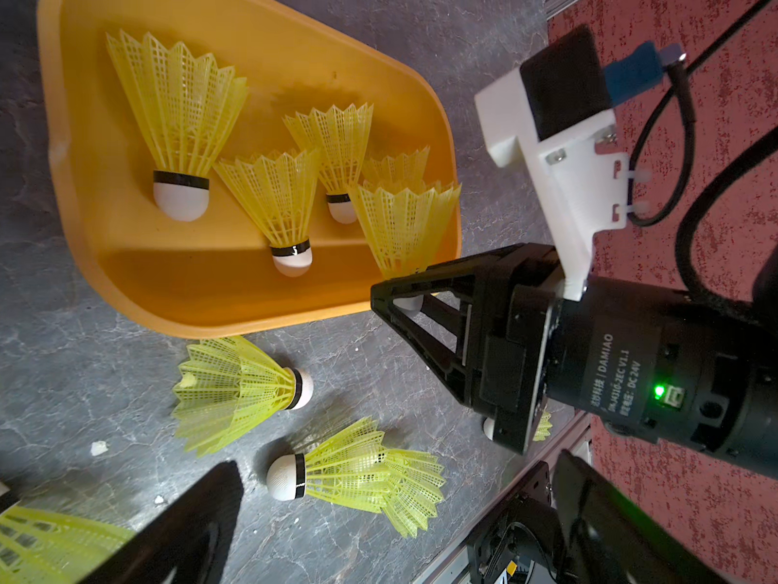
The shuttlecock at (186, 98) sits 0.185 metres from the gripper's fingertips.
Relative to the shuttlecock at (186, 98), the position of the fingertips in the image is lower.
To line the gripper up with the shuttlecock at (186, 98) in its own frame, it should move 0.104 metres left and 0.094 metres up.
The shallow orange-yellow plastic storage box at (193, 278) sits 0.174 metres from the gripper's fingertips.
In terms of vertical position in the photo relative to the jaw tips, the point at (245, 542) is further down.
